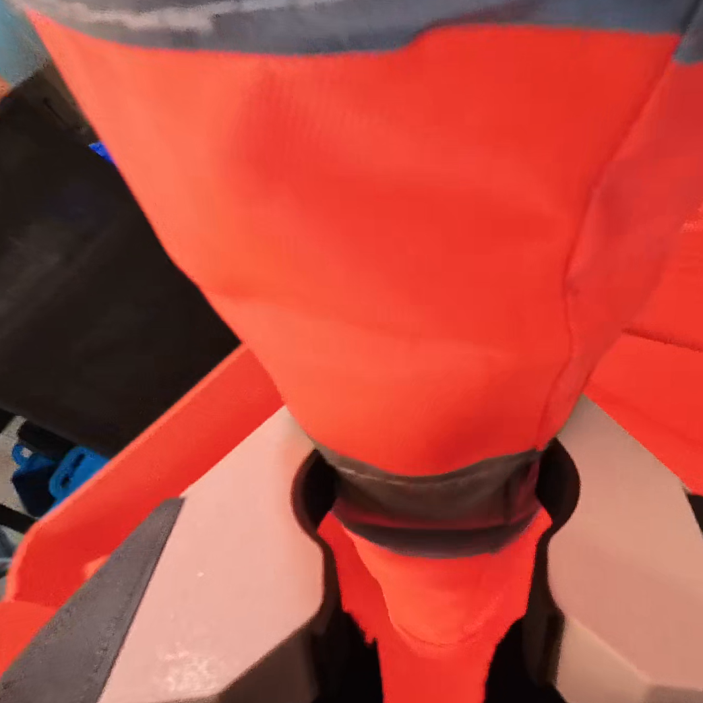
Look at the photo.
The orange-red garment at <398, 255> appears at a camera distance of 62 millimeters.
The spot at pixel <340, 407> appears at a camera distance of 84 millimeters.
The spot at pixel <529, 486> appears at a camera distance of 103 millimeters.
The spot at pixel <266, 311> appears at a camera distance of 74 millimeters.
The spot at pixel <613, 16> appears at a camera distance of 45 millimeters.
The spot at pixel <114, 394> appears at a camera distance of 820 millimeters.
